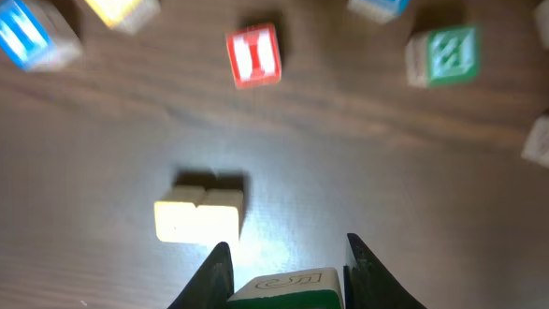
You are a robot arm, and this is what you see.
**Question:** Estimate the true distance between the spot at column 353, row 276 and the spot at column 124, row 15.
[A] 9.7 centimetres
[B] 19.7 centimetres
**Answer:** [B]

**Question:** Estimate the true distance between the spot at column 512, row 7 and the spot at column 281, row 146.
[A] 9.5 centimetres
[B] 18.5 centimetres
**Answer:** [B]

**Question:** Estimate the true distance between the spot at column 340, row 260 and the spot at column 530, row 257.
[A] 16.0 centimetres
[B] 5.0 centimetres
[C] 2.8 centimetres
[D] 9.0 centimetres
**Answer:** [A]

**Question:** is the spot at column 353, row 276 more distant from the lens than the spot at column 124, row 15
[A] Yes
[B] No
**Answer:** [B]

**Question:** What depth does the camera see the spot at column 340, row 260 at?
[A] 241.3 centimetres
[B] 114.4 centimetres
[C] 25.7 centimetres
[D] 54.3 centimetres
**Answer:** [C]

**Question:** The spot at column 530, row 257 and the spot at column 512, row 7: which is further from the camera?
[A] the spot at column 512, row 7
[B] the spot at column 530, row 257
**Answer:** [B]

